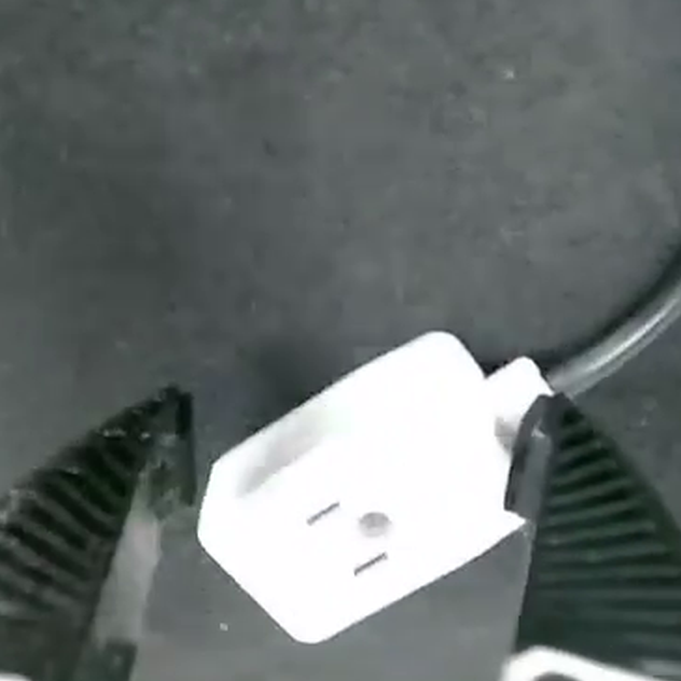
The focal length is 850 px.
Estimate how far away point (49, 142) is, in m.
0.120
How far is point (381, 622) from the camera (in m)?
0.170
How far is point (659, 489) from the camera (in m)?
0.142
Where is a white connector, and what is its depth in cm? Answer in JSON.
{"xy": [370, 493], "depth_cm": 13.2}
